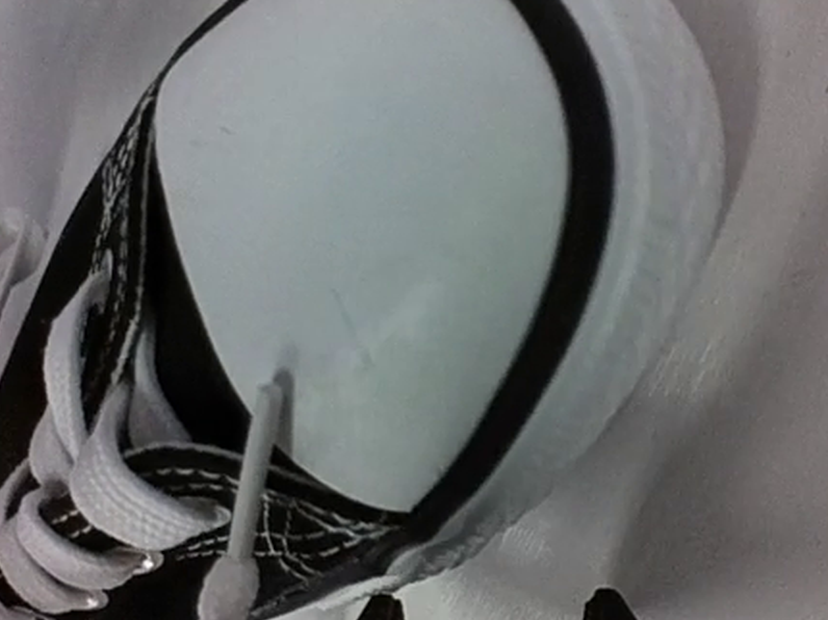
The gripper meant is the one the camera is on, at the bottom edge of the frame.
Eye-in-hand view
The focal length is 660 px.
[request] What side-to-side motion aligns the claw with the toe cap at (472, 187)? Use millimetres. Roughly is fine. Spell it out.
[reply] five millimetres left
